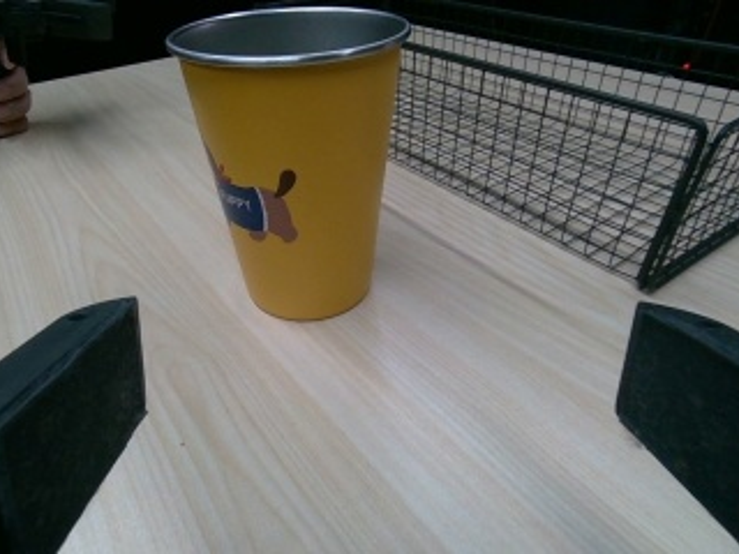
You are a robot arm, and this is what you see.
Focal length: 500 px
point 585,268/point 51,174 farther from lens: point 51,174
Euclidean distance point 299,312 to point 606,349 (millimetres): 126
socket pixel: No socket in view
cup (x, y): 289,162
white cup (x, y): White cup not visible
